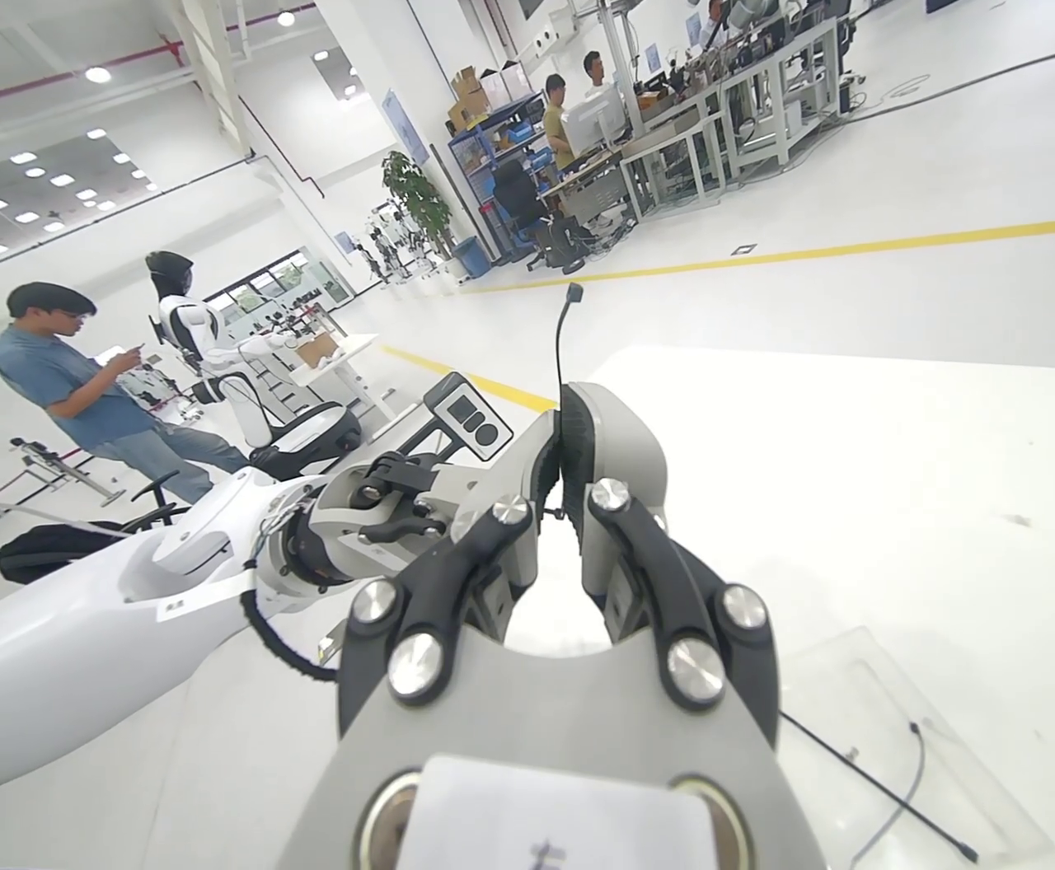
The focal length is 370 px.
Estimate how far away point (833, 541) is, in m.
0.306
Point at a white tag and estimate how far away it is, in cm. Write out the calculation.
Position in the image: (478, 814)
Edges: (412, 812), (708, 812)
Apparent size = 708 - 412 = 296 px
Physical size ≈ 3.5 cm
Depth = focal length * physical size / apparent size = 370 * 3.5 / 296 = 4.4 cm
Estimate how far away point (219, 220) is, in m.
5.266
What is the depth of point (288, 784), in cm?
108.6
